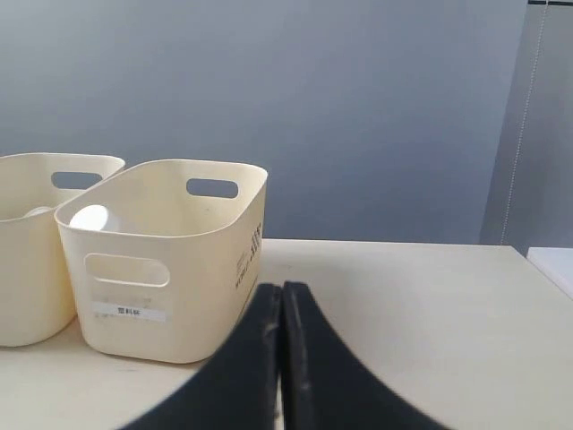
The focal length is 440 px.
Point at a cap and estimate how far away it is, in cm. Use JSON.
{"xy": [89, 218], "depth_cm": 40.9}
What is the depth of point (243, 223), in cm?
44.1
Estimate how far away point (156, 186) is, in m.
0.604
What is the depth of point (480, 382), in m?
0.433
